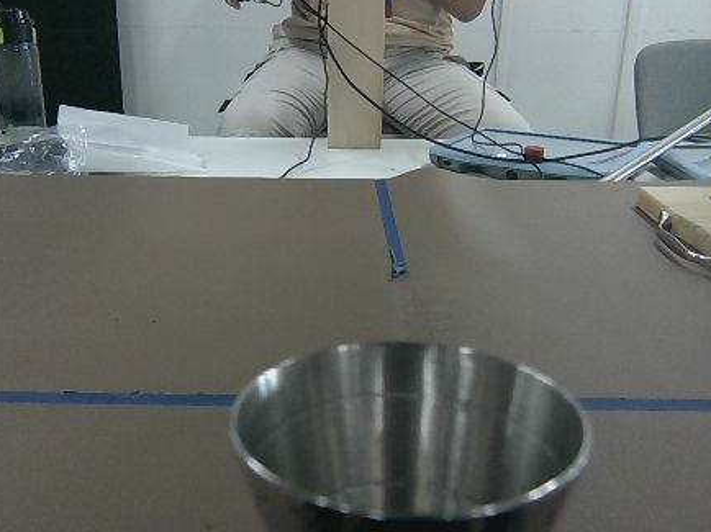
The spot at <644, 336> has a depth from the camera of 423 millimetres.
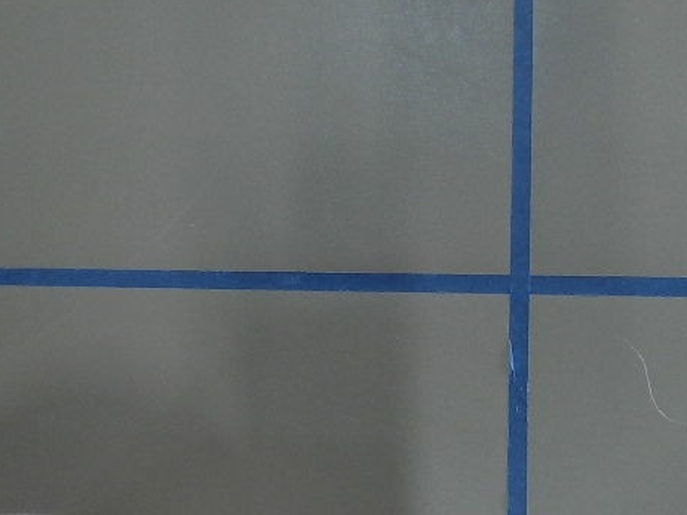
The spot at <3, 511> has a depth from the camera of 386 millimetres.
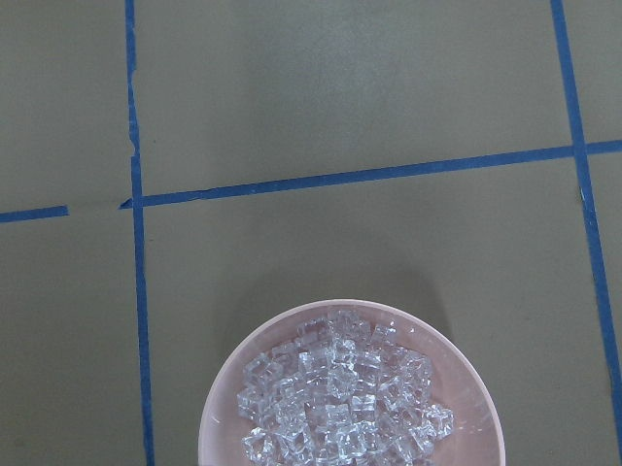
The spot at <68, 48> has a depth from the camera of 458 millimetres.
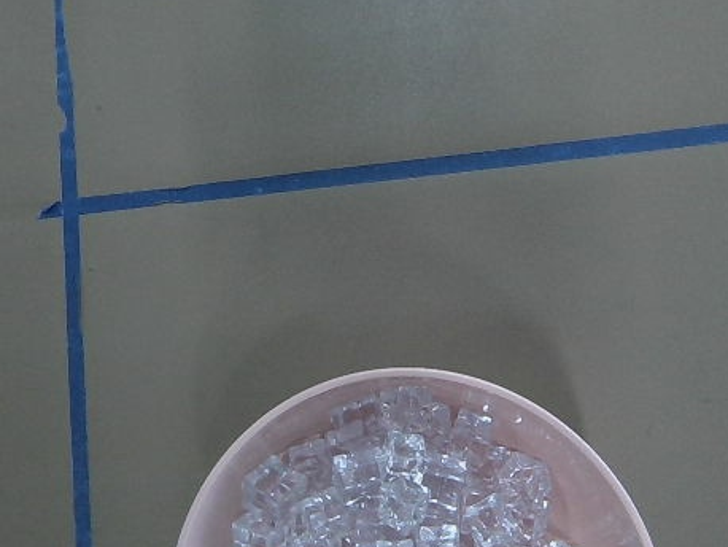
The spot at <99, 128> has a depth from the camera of 433 millimetres.
